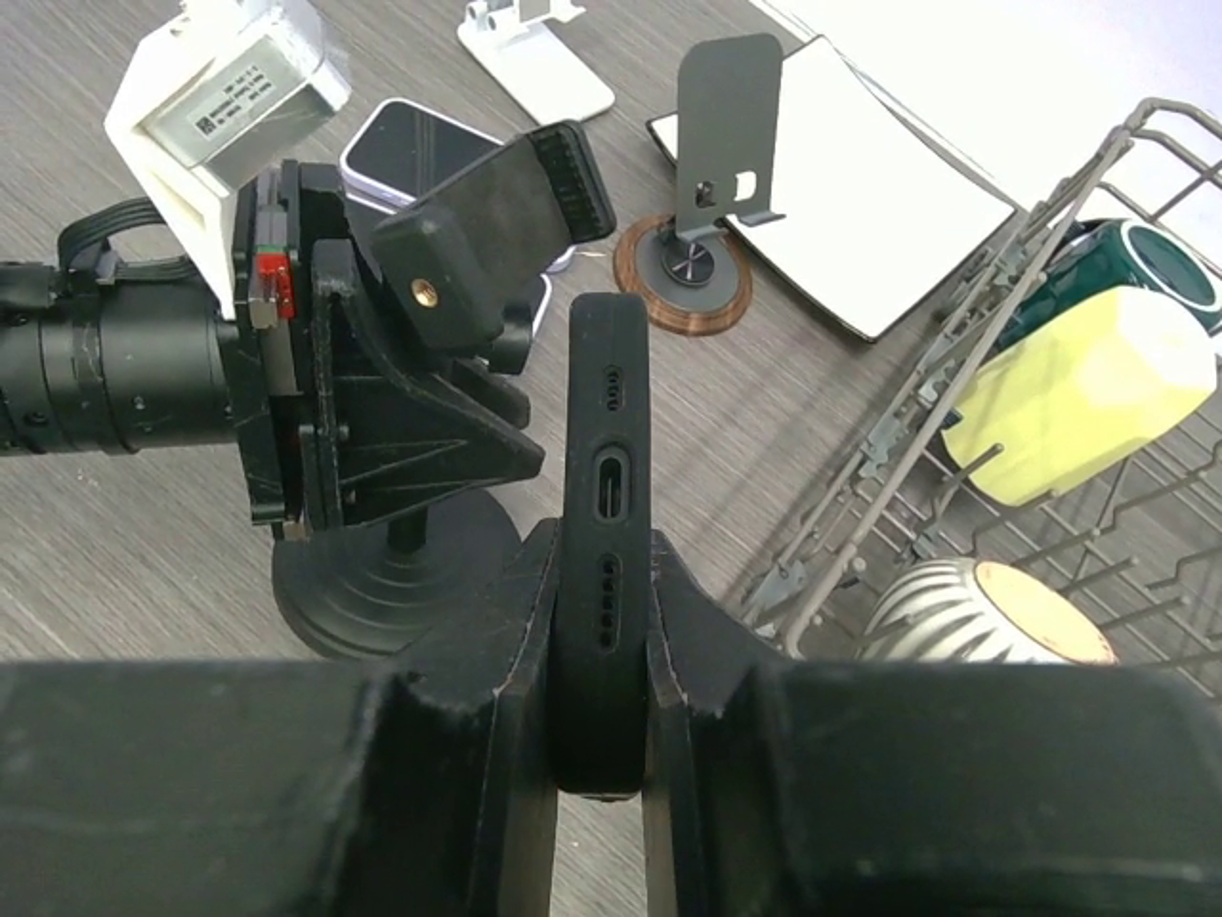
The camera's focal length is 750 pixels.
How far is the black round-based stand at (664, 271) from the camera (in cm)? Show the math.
True size ≈ 9.1 cm
Edges: (616, 255), (749, 301)
Size in pixels = √((749 − 616)² + (301 − 255)²) = 141 px
Distance from the camera = focal length × true size ÷ size in pixels = 750 × 9.1 ÷ 141 = 48.4 cm
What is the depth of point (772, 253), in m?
0.493
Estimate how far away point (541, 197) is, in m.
0.218
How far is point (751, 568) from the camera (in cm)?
41.2
